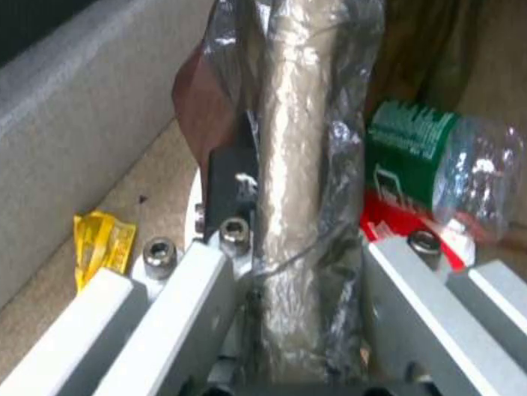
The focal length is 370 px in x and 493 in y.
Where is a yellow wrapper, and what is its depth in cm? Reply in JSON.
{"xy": [102, 237], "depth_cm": 40.2}
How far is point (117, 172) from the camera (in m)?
0.431
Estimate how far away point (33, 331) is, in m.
0.404
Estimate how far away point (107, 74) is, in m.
0.330
